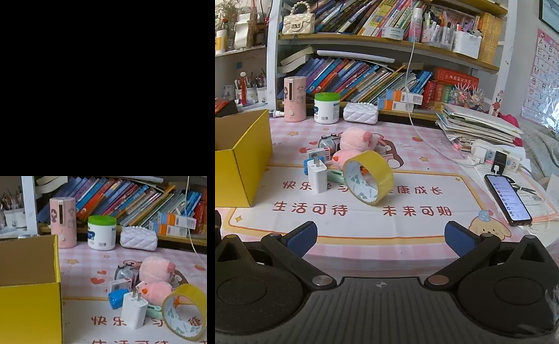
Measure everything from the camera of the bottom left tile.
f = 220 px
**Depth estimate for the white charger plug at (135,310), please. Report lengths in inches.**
I'd estimate 14.3 inches.

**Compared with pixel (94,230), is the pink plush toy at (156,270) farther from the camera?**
No

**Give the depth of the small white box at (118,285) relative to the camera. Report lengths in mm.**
The small white box at (118,285) sits about 461 millimeters away.

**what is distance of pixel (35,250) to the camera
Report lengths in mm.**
454 millimeters from the camera.

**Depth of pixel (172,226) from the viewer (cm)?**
The depth is 80.3 centimeters.

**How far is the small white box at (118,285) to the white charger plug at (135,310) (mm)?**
About 106 millimeters.

